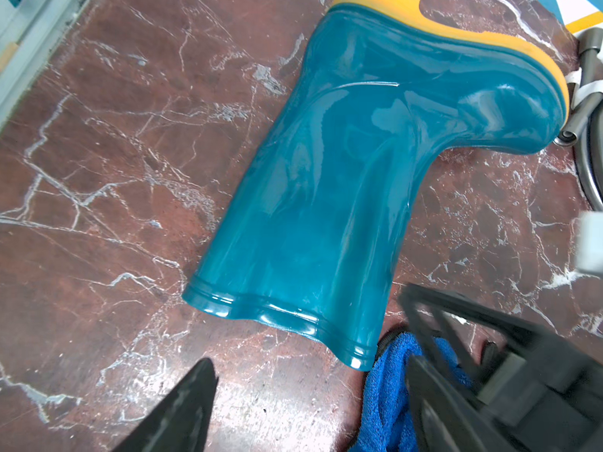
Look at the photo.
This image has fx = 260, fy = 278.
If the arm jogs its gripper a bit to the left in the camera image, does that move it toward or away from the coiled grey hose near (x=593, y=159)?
away from
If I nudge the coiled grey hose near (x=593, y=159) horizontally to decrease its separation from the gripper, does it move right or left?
left
